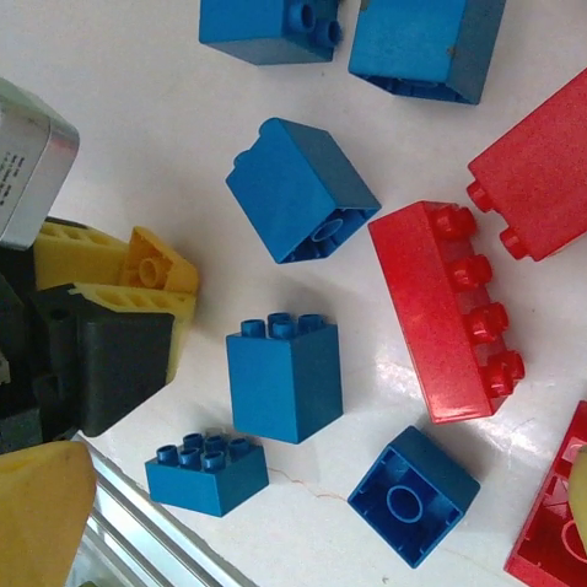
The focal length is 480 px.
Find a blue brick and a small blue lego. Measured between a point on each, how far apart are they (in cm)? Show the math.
Blue brick: pixel (305, 199), depth ≈ 15.8 cm
Small blue lego: pixel (285, 375), depth ≈ 17.2 cm
Gap in the image plane ≈ 6.0 cm
Depth gap = 17.2 - 15.8 = 1.4 cm
Straight-line distance = √(gap in the image plane² + depth gap²) = √(6.0² + 1.4²) = 6.2 cm
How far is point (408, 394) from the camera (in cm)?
18.1
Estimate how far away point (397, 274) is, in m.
0.143
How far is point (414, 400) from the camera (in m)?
0.180
